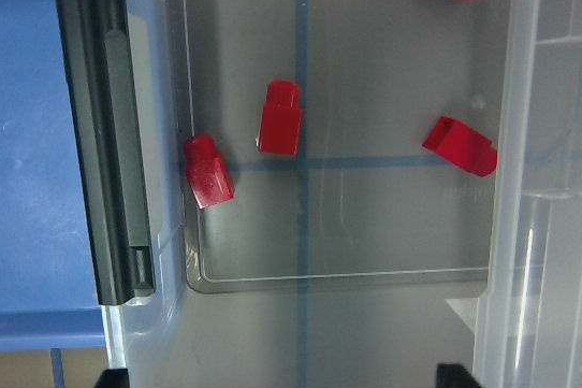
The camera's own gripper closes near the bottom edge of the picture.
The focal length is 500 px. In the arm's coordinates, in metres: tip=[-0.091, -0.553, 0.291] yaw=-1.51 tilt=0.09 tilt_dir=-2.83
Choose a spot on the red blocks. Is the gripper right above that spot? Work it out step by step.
Red blocks: pixel (279, 118)
Going straight down, the gripper lands at: (250, 199)
Offset right in the picture ≈ 0.023 m
Offset up in the picture ≈ 0.072 m
Picture right, in the arm's axes = (cos(yaw), sin(yaw)) = (cos(-1.51), sin(-1.51)) = (0.061, -0.998)
Picture up, in the arm's axes = (-sin(yaw), cos(yaw)) = (0.998, 0.061)
Move = offset right × picture right + offset up × picture up = 0.023 × (0.061, -0.998) + 0.072 × (0.998, 0.061) = (0.073, -0.019) m
Goal = tip + move = (-0.091, -0.553) + (0.073, -0.019) = (-0.018, -0.572) m
Length of the move = √(0.073² + (-0.019)²) = 0.075 m
Lined up (within 0.02 m)? 0.075 ≥ 0.02, so no
